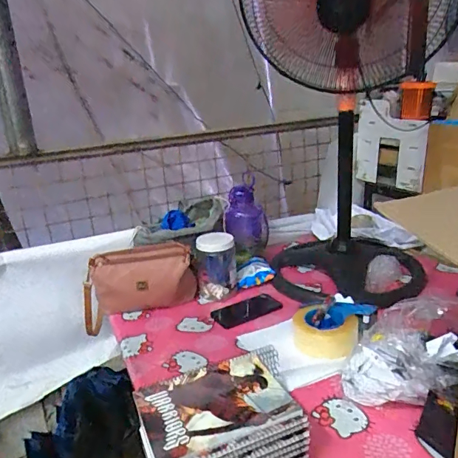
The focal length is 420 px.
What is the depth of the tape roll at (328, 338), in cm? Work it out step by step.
Endpoints: (293, 332), (358, 332)
True size ≈ 13.4 cm
Size in pixels = 358 - 293 = 65 px
Depth = focal length × true size / size in pixels = 420 × 13.4 / 65 = 86.6 cm
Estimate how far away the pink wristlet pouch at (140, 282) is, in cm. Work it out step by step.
Endpoints: (84, 305), (197, 279)
True size ≈ 28.3 cm
Size in pixels = √((197 - 84)² + (305 - 279)²) = 116 px
Depth = focal length × true size / size in pixels = 420 × 28.3 / 116 = 102.5 cm
